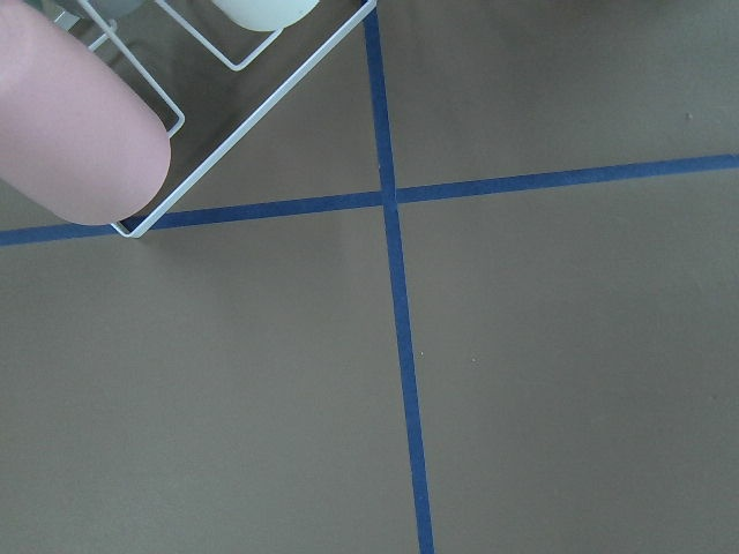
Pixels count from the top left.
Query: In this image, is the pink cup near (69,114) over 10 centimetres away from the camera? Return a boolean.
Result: true
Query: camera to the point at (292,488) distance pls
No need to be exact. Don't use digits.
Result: thirty-seven centimetres
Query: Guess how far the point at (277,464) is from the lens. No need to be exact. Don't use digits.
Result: thirty-six centimetres
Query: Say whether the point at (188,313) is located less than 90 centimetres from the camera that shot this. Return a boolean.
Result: true
